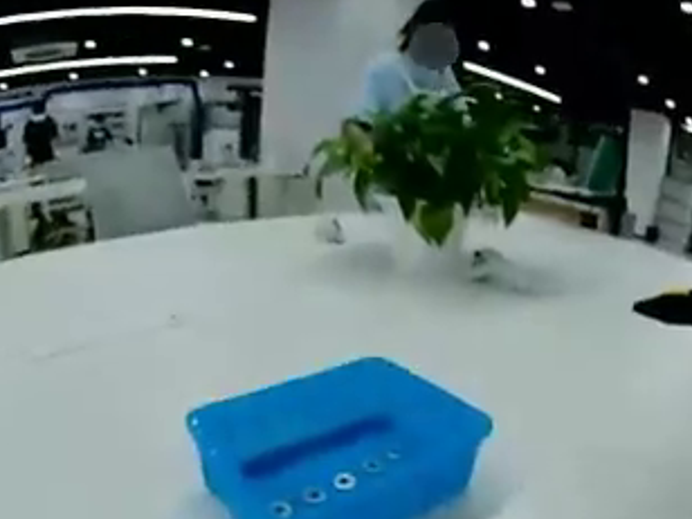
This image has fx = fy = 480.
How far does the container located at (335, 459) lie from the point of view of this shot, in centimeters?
31.7 centimeters, roughly.
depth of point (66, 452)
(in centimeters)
That's 30.1 centimeters.
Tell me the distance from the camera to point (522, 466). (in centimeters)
Somewhere near 31.9 centimeters.
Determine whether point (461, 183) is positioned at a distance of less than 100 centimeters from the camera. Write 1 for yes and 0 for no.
1
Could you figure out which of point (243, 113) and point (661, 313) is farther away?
Farther: point (243, 113)
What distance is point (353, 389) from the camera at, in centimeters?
I'd estimate 35.6 centimeters.
